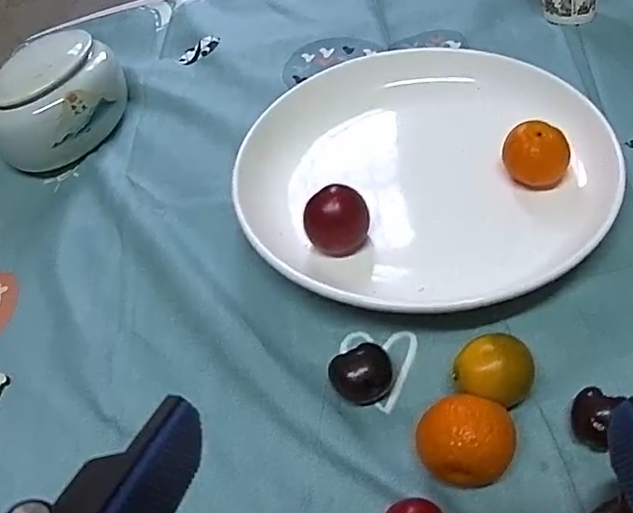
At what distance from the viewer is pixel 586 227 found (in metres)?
0.312

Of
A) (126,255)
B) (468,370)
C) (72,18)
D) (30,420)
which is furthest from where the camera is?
(72,18)

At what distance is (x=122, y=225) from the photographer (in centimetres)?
40.1

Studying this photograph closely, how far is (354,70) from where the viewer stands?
435mm

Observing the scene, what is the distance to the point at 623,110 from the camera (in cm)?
39.7

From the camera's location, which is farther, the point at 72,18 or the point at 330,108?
the point at 72,18

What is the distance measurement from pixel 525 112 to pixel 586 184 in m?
0.088

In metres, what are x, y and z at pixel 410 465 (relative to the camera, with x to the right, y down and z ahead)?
(0.044, 0.103, 0.266)

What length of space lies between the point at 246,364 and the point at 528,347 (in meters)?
0.154

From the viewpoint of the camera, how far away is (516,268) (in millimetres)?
317

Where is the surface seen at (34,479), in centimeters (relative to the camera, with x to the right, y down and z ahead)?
(-16.8, 12.8, 28.7)

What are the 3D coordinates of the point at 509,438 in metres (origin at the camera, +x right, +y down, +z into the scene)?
(0.085, 0.082, 0.238)

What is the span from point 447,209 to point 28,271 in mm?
304

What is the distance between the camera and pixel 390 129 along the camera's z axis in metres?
0.416

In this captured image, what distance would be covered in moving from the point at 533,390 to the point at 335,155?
0.217 m

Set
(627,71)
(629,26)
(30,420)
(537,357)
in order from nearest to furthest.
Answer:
(537,357)
(30,420)
(627,71)
(629,26)

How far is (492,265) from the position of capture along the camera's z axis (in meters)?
0.323

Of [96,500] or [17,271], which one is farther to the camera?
[17,271]

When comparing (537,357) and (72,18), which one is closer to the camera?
(537,357)

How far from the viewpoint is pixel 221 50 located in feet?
1.747

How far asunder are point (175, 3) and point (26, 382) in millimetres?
483

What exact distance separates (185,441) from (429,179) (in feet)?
0.984

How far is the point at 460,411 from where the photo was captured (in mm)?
241
